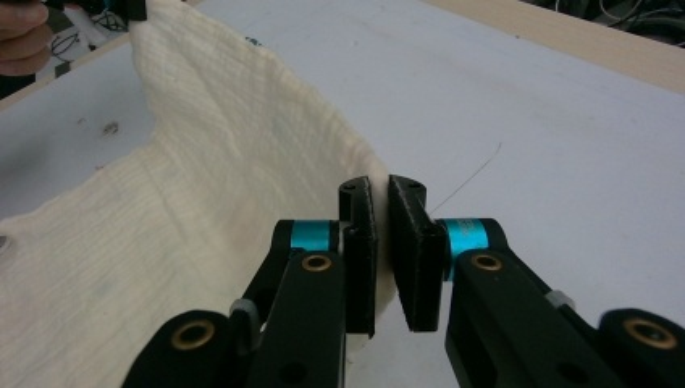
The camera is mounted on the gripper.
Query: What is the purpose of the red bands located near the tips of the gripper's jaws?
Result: The bands are blue, not red; their purpose is unclear.
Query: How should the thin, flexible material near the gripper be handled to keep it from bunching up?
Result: Grasp it by the edge and keep it gently taut.
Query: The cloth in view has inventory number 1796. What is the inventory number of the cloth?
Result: The inventory number of the cloth is 1796.
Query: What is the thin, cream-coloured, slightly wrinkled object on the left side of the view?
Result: A piece of cloth.
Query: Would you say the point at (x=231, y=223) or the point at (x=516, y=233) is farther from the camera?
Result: The point at (x=231, y=223).
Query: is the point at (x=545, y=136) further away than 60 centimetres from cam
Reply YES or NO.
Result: NO.
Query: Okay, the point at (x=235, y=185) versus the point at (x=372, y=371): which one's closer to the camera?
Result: The point at (x=372, y=371).
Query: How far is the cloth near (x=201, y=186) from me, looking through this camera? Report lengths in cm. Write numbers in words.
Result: Twenty-seven centimetres.
